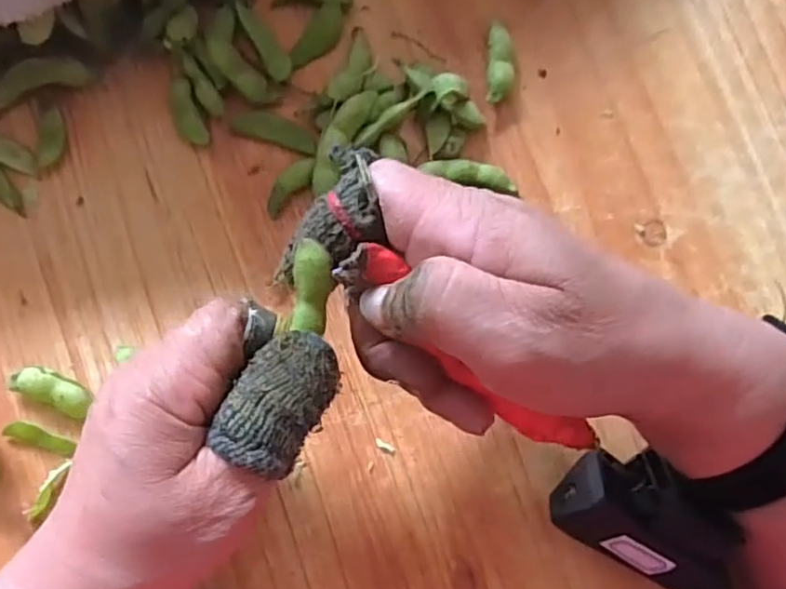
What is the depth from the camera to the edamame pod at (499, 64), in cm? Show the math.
Edges: (497, 22), (497, 106)
Physical size parallel to the image plane ~ 3.9 cm
Size in pixels = 106 - 22 = 84 px
Focal length ~ 630 px
Depth = focal length * physical size / size in pixels = 630 * 3.9 / 84 = 29.2 cm
